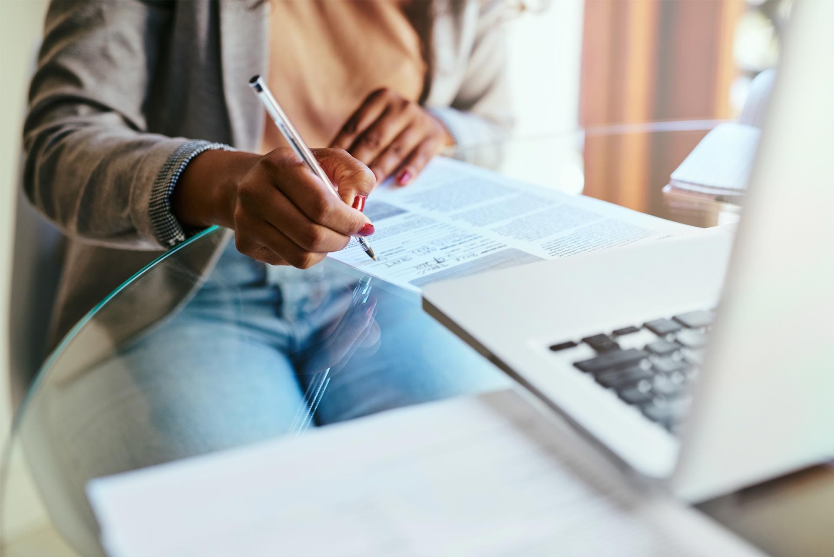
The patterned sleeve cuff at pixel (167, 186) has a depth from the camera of 735 millimetres.
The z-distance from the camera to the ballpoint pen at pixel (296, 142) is 633 millimetres.
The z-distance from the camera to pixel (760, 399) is 373 millimetres.
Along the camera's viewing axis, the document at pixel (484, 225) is 717 millimetres out.
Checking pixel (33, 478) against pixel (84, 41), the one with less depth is pixel (33, 478).
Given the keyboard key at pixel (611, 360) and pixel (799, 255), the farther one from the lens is the keyboard key at pixel (611, 360).
